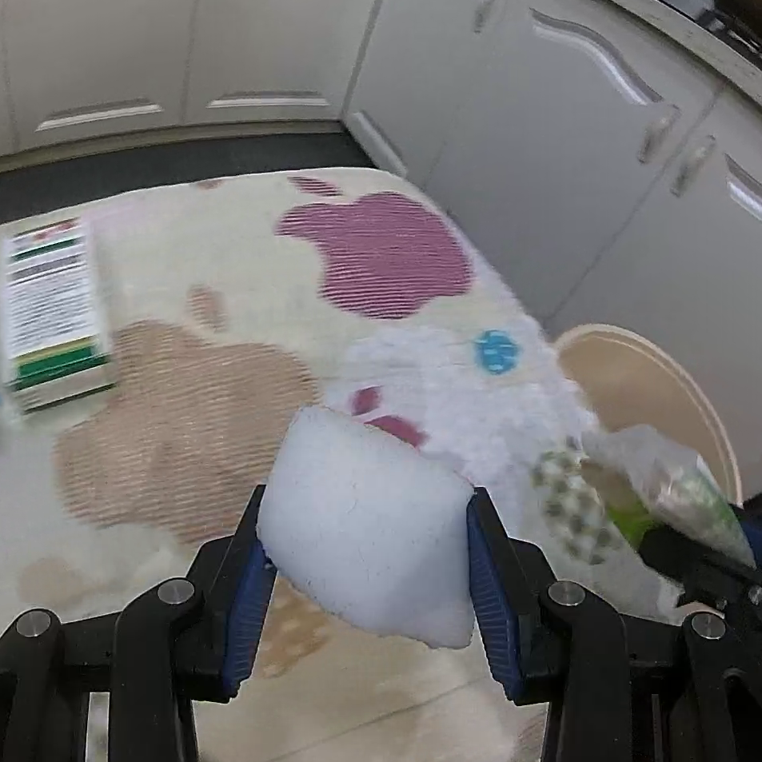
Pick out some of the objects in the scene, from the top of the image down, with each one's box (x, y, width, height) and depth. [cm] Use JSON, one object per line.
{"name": "white green box", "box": [1, 217, 113, 193], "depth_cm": 18.4}
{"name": "beige trash bin", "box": [555, 324, 189, 181], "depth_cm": 49.4}

